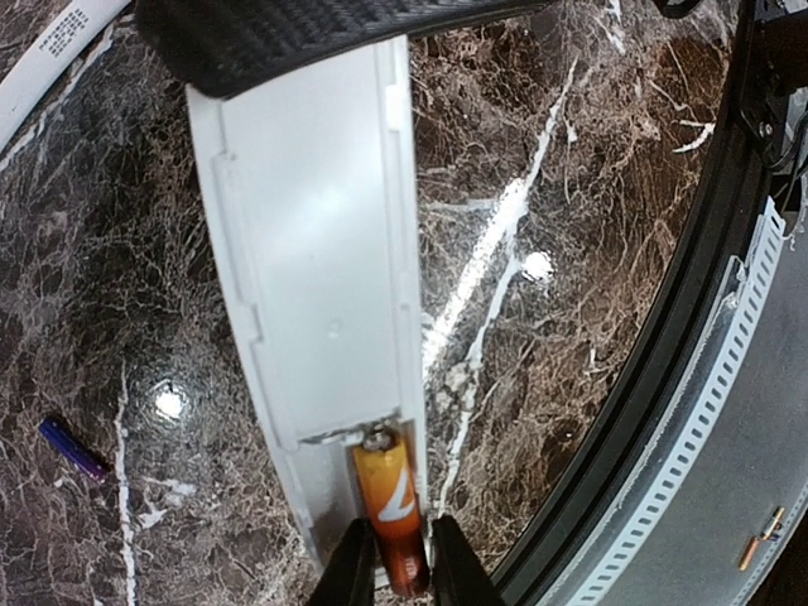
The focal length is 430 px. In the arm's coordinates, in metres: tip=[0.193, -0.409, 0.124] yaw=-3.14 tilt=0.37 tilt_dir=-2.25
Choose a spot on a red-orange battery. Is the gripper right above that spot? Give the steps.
Red-orange battery: at (383, 463)
Going straight down, the gripper lands at: (345, 393)
Offset right in the picture ≈ -0.007 m (as if seen from straight overhead; perspective puts the point's pixel right of the landing spot)
Offset up in the picture ≈ 0.027 m (as if seen from straight overhead; perspective puts the point's pixel below the landing spot)
Picture right, in the arm's axes = (cos(yaw), sin(yaw)) = (cos(-3.14), sin(-3.14)) = (-1.000, -0.002)
Picture up, in the arm's axes = (-sin(yaw), cos(yaw)) = (0.002, -1.000)
Move = offset right × picture right + offset up × picture up = -0.007 × (-1.000, -0.002) + 0.027 × (0.002, -1.000) = (0.007, -0.027) m
Goal = tip + move = (0.193, -0.409) + (0.007, -0.027) = (0.200, -0.436) m
Length of the move = √(0.007² + (-0.027)²) = 0.028 m
Lined up (within 0.02 m)? 0.028 ≥ 0.02, so no
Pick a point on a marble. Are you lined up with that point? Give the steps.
Marble: at (116, 340)
Going straight down, the gripper lands at: (345, 393)
Offset right in the picture ≈ -0.106 m
Offset up in the picture ≈ 0.030 m
Picture right, in the arm's axes = (cos(yaw), sin(yaw)) = (cos(-3.14), sin(-3.14)) = (-1.000, -0.002)
Picture up, in the arm's axes = (-sin(yaw), cos(yaw)) = (0.002, -1.000)
Move = offset right × picture right + offset up × picture up = -0.106 × (-1.000, -0.002) + 0.030 × (0.002, -1.000) = (0.106, -0.030) m
Goal = tip + move = (0.193, -0.409) + (0.106, -0.030) = (0.299, -0.439) m
Length of the move = √(0.106² + (-0.030)²) = 0.110 m
Lined up (within 0.02 m)? 0.110 ≥ 0.02, so no
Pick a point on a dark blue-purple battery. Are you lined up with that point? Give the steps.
Dark blue-purple battery: at (52, 428)
Going straight down, the gripper lands at: (345, 393)
Offset right in the picture ≈ -0.150 m
Offset up in the picture ≈ -0.012 m
Picture right, in the arm's axes = (cos(yaw), sin(yaw)) = (cos(-3.14), sin(-3.14)) = (-1.000, -0.002)
Picture up, in the arm's axes = (-sin(yaw), cos(yaw)) = (0.002, -1.000)
Move = offset right × picture right + offset up × picture up = -0.150 × (-1.000, -0.002) + (-0.012) × (0.002, -1.000) = (0.150, 0.012) m
Goal = tip + move = (0.193, -0.409) + (0.150, 0.012) = (0.343, -0.397) m
Length of the move = √(0.150² + 0.012²) = 0.150 m
Lined up (within 0.02 m)? 0.150 ≥ 0.02, so no
